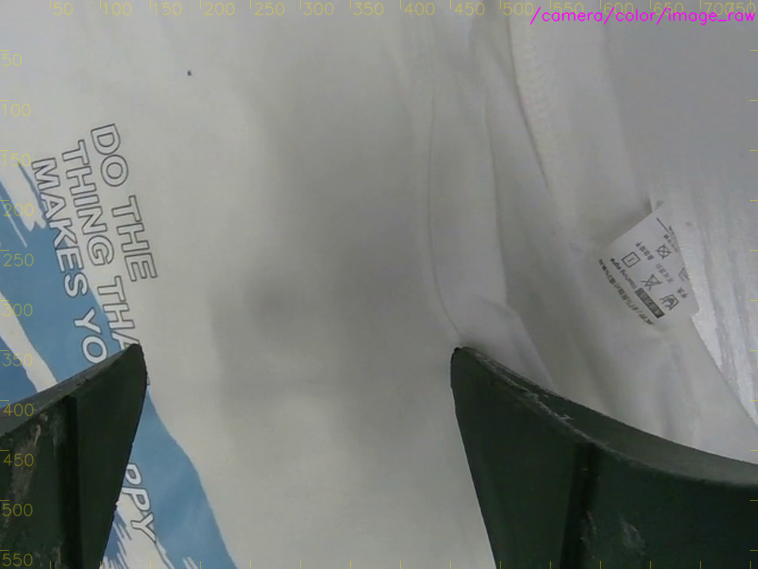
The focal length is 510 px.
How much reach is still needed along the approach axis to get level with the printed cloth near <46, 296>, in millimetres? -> Approximately 54 mm.
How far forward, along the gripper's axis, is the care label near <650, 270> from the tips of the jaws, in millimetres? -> Approximately 8 mm.
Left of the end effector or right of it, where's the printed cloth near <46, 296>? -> Left.
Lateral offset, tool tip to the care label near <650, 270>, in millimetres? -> Right 92 mm.
